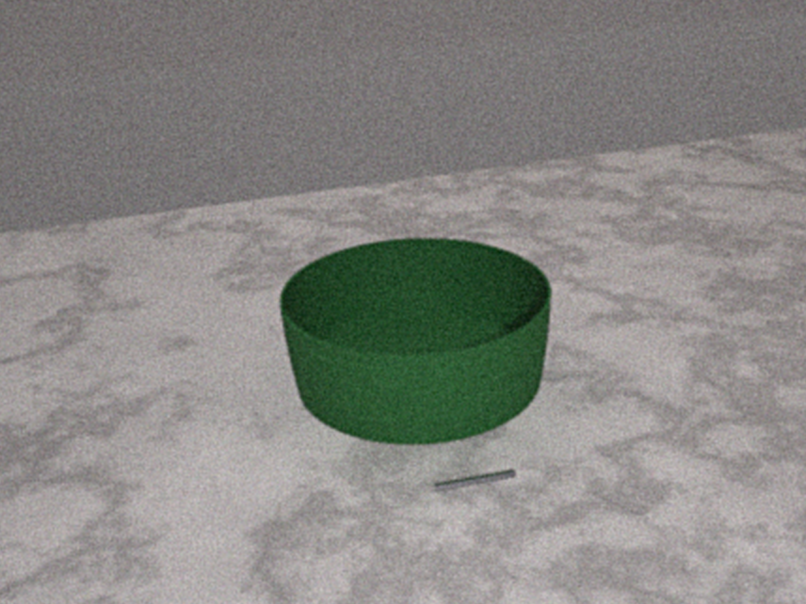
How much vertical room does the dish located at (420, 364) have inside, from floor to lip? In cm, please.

3.8

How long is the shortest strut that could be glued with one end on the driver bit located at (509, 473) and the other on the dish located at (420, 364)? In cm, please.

2.6

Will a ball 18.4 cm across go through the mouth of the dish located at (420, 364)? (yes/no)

No.

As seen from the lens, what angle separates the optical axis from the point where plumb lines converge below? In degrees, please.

64

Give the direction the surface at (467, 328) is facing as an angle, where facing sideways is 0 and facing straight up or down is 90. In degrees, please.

90

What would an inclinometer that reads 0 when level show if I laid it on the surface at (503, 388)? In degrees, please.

86

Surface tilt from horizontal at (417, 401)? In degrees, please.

86

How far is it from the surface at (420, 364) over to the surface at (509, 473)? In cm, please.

5.2

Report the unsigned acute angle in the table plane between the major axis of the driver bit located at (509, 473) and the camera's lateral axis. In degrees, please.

12

